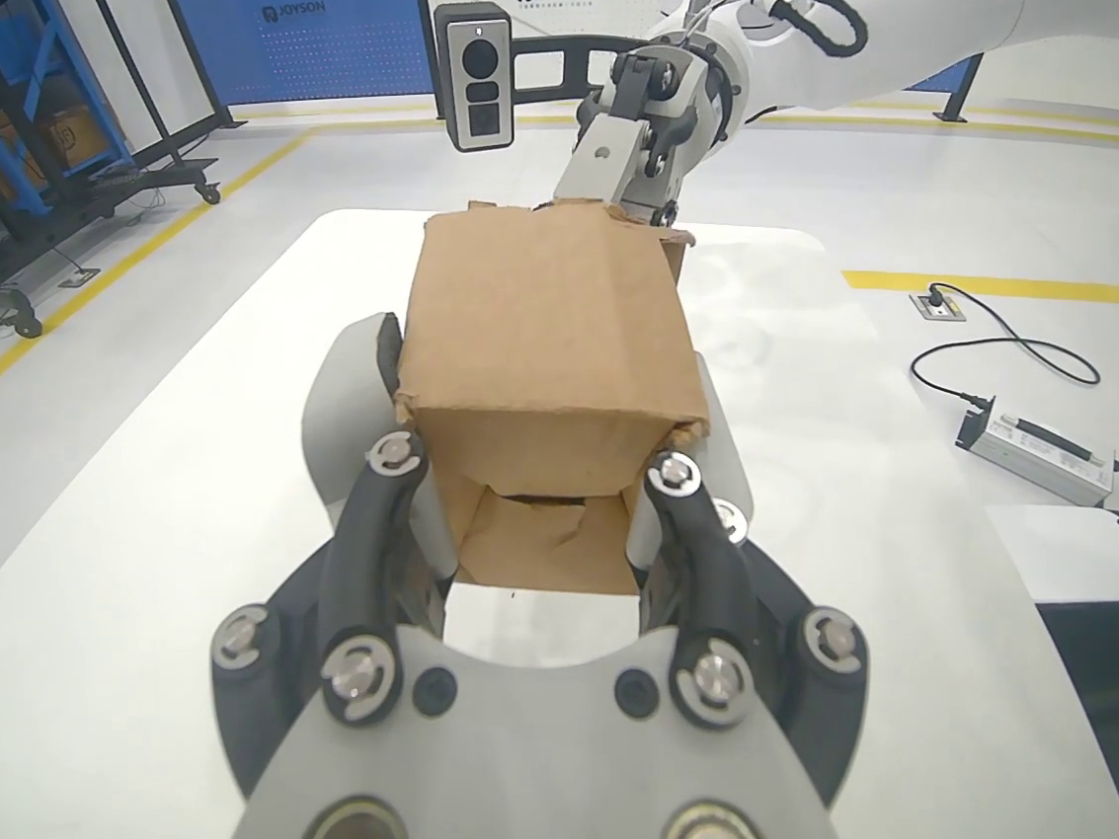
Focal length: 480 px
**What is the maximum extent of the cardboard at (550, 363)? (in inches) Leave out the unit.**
3.9

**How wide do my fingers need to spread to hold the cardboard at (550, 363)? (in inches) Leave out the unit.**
2.5

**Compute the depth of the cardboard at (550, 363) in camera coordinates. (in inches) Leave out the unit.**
3.8

